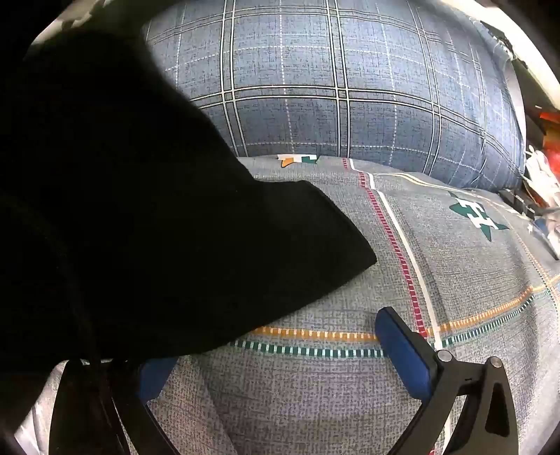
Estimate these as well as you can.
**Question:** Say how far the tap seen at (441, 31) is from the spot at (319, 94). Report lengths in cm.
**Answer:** no tap in view

